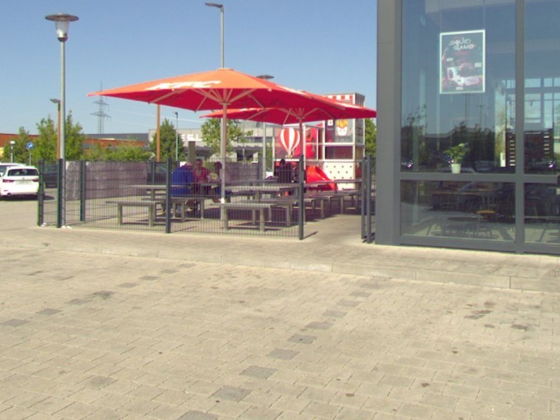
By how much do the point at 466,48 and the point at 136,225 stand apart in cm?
707

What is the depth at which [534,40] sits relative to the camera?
489 inches

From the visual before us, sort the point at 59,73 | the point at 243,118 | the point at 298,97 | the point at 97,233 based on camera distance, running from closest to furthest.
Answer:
the point at 97,233, the point at 59,73, the point at 298,97, the point at 243,118

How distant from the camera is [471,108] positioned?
8.46 m

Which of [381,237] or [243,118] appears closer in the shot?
[381,237]

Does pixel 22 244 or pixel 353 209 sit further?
pixel 353 209

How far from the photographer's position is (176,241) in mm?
9645

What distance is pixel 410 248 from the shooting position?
8.78 metres

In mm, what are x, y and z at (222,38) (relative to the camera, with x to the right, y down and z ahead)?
(-1711, -4914, 17902)

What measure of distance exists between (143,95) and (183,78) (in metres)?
1.31

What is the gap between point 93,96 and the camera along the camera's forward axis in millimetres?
11790

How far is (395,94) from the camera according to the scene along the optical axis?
29.0 feet

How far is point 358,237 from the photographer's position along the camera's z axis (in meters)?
10.1

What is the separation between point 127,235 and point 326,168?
43.6 ft

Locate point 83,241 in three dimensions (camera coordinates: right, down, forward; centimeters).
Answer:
(-309, 48, 975)

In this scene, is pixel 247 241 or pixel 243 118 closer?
pixel 247 241

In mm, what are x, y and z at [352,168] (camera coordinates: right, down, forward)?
(2619, -1486, 22449)

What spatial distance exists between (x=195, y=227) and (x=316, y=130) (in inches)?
473

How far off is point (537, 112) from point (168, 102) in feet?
27.2

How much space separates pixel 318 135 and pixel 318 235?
1232 cm

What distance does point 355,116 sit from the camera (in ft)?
58.6

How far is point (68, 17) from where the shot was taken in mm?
11804

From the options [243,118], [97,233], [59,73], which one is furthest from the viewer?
[243,118]
